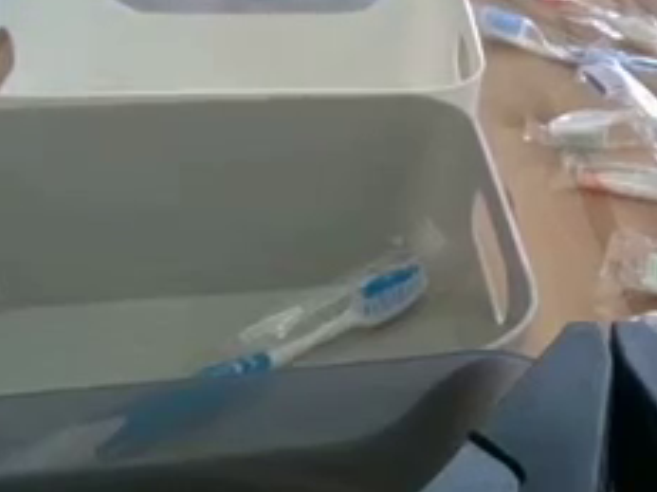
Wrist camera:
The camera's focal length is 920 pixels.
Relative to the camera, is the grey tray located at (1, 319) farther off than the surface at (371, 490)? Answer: Yes.
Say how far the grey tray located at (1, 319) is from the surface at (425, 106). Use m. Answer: Around 0.169 metres.
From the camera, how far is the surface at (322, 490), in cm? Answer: 22.6 centimetres.
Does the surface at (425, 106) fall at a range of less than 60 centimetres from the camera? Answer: Yes.
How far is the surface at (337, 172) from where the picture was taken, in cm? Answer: About 34.3 centimetres.
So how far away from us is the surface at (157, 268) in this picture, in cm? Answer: Roughly 36.4 centimetres from the viewpoint.
